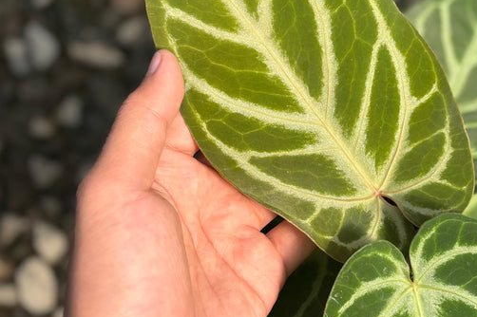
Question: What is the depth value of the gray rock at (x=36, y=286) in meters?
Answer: 0.657 meters

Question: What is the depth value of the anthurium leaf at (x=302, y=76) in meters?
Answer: 0.471 meters

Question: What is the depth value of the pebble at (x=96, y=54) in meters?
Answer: 0.720 meters

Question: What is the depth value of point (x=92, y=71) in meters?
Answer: 0.716 meters

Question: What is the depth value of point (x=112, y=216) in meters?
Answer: 0.456 meters

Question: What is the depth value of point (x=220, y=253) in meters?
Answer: 0.515 meters

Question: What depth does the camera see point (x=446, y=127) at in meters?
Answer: 0.466 meters

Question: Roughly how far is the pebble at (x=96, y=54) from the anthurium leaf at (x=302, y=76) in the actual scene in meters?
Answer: 0.284 meters

